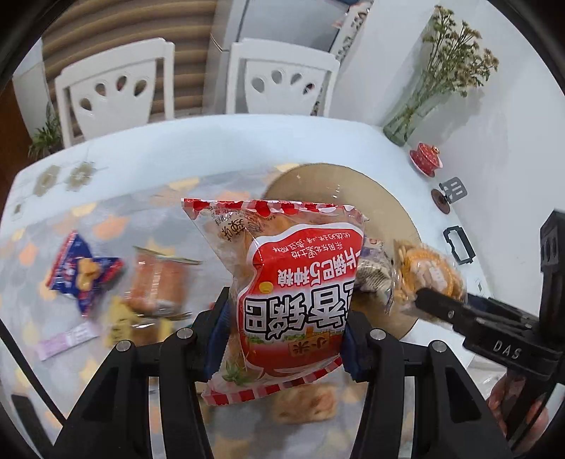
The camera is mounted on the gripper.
Question: What's the camera's distance to the point at (404,155)?
Answer: approximately 0.599 metres

Question: Find the depth of the point at (218,232).
Answer: approximately 0.091 metres

Question: Out of the point at (159,327) and the point at (162,345), which one is the farther away?
Answer: the point at (159,327)

